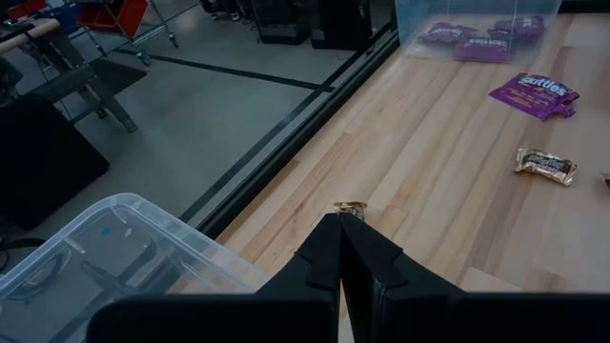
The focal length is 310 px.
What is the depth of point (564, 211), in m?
0.290
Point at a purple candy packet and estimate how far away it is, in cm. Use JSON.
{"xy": [532, 93], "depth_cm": 39.7}
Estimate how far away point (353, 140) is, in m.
0.435
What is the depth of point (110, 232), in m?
0.236
